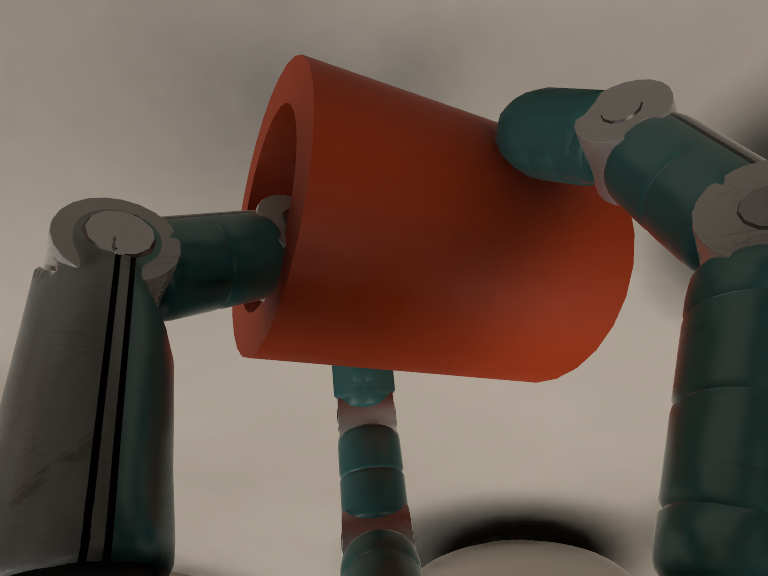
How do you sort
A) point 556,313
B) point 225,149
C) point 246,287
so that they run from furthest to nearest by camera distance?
1. point 225,149
2. point 556,313
3. point 246,287

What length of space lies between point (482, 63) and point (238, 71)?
9.5 cm

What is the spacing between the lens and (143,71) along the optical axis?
20.4cm

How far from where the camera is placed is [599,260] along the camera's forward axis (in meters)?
0.117

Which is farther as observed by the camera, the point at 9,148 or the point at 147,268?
the point at 9,148

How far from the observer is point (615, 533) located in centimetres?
44.7

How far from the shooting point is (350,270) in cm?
9.4

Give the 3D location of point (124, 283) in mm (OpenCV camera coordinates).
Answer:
(-35, -1, 70)

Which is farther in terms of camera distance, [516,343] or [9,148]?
[9,148]

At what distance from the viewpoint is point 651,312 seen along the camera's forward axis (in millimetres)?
278

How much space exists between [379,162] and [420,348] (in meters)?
0.041

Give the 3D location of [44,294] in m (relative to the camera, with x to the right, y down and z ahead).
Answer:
(-0.044, 0.001, 0.067)

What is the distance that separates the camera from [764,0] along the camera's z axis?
18.0 centimetres

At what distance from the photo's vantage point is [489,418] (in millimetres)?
345

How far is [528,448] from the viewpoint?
1.202ft

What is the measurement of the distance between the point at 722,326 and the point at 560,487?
38.5cm

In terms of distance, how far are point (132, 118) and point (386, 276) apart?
17.4 cm

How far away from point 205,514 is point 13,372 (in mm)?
446

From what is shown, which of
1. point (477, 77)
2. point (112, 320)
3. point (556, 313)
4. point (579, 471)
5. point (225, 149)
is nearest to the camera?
point (112, 320)

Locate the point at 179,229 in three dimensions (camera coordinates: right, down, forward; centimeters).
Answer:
(-3.3, -0.9, 8.3)

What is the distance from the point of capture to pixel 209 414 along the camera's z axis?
13.91 inches

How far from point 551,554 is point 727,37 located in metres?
0.359

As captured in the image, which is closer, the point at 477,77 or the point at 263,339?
the point at 263,339
